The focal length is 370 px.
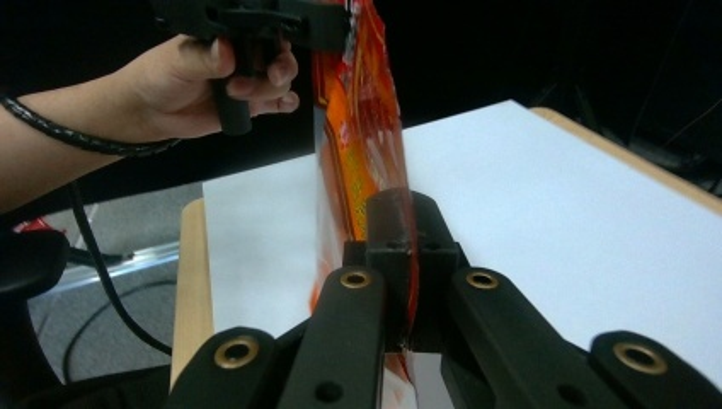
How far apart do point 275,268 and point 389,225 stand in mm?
308

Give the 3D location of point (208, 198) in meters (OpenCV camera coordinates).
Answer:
(-0.196, -0.007, 0.478)

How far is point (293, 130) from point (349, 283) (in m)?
1.28

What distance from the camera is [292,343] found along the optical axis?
0.06 metres

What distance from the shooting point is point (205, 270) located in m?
0.40

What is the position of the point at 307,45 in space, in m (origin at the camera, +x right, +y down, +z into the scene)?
(-0.028, -0.085, 0.198)

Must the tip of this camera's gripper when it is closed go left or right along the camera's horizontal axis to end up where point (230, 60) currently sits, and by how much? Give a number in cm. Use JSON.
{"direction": "left", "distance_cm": 8.8}

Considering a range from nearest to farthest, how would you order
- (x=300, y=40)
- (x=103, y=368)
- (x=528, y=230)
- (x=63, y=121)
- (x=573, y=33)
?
1. (x=300, y=40)
2. (x=63, y=121)
3. (x=528, y=230)
4. (x=103, y=368)
5. (x=573, y=33)

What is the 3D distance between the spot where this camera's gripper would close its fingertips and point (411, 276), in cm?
3.5

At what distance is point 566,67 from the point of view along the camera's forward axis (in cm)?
135.1

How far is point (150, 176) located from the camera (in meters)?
1.34

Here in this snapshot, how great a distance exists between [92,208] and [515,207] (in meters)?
1.80

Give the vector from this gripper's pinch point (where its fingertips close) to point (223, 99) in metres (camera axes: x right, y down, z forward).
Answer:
(-0.110, -0.084, 0.162)

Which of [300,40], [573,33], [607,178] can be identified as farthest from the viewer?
[573,33]

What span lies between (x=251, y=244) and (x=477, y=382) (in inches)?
14.33

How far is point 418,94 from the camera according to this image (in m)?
1.31

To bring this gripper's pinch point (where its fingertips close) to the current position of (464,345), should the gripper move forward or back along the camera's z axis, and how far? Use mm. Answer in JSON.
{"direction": "back", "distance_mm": 40}

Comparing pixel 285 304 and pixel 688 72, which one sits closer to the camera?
pixel 285 304

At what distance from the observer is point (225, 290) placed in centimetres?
36.0

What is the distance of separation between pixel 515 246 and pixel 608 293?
0.09 meters

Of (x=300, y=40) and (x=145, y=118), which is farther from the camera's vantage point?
(x=145, y=118)

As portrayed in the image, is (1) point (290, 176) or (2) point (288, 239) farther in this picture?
(1) point (290, 176)

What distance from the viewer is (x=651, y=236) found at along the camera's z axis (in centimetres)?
35.8

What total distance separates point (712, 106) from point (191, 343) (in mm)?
1596

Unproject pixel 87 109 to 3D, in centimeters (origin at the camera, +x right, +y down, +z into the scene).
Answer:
(-20.9, -7.2, 28.1)

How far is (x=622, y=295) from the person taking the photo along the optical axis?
0.31 m

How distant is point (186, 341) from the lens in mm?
334
